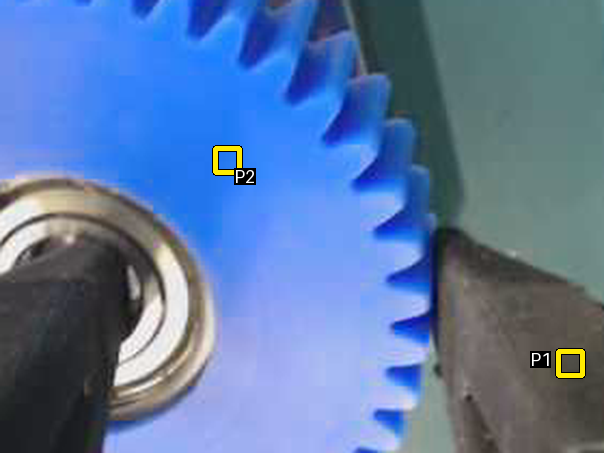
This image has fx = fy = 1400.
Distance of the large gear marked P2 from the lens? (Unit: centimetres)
14.5 centimeters

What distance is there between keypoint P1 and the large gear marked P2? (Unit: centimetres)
5.0 centimeters

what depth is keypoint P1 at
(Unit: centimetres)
10.8 centimeters

